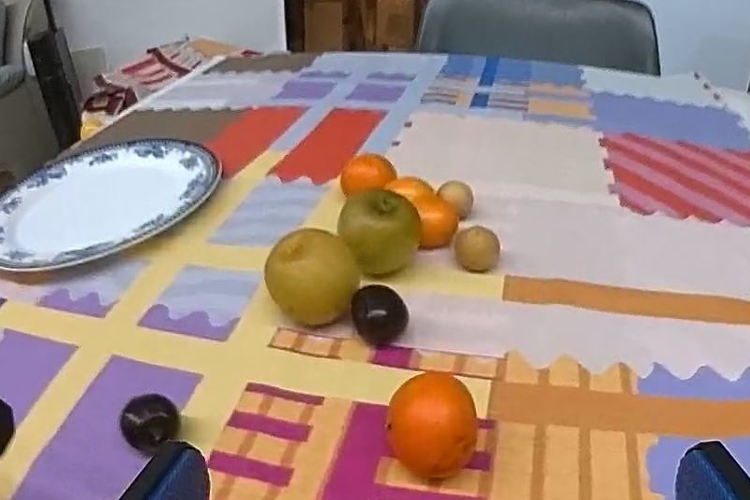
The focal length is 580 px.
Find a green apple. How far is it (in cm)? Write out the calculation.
Position in the image: (379, 228)
Edge pixels: (360, 193), (405, 266)
Size in pixels = √((405 - 360)² + (266 - 193)²) = 86 px
Real size ≈ 4.9 cm
Depth = focal length · real size / size in pixels = 580 · 4.9 / 86 = 33.0 cm
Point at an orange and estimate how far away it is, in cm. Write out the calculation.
Position in the image: (431, 413)
Edge pixels: (432, 371), (432, 479)
Size in pixels = 479 - 371 = 108 px
Real size ≈ 4.2 cm
Depth = focal length · real size / size in pixels = 580 · 4.2 / 108 = 22.6 cm
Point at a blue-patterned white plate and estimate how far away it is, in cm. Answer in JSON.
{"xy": [104, 199], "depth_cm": 41.3}
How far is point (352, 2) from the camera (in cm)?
143.1
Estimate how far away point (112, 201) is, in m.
0.41
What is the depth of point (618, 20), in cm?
79.5
